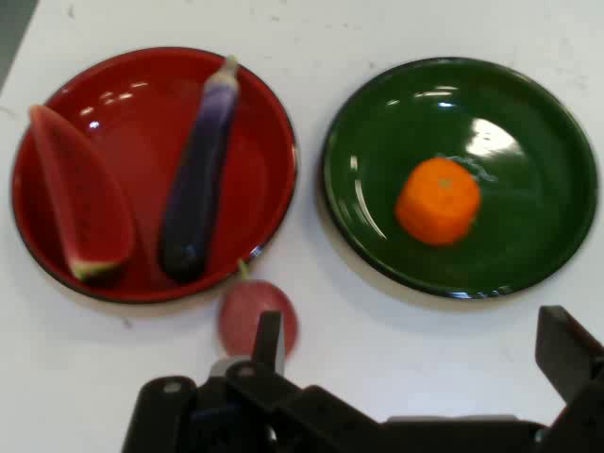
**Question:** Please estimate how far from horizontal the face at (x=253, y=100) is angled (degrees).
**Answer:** 55°

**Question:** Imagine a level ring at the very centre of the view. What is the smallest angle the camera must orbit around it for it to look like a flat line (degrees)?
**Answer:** 67°

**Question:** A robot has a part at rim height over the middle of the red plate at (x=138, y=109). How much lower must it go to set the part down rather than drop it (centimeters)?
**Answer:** 3.5 centimeters

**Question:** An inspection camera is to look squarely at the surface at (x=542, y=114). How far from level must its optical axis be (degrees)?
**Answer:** 50°

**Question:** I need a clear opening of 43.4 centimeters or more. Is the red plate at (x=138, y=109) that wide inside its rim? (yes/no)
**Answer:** No

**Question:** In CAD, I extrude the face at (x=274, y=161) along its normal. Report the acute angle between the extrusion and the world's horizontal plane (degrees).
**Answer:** 37°

